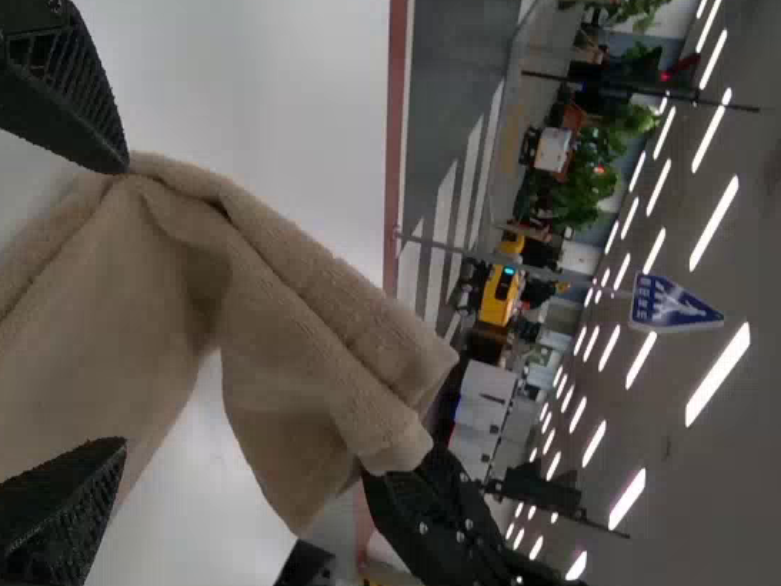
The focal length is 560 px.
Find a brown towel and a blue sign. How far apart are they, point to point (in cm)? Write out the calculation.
Brown towel: pixel (162, 266), depth ≈ 29.5 cm
Blue sign: pixel (666, 306), depth ≈ 312.2 cm
Offset in the image plane ≈ 189.1 cm
Depth offset = 312.2 − 29.5 = 282.7 cm
Straight-line distance = √(offset in the image plane² + depth offset²) = √(189.1² + 282.7²) = 340.1 cm
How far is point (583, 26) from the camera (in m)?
8.540
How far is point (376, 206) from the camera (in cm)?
66.7
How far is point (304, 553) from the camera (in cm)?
320.5
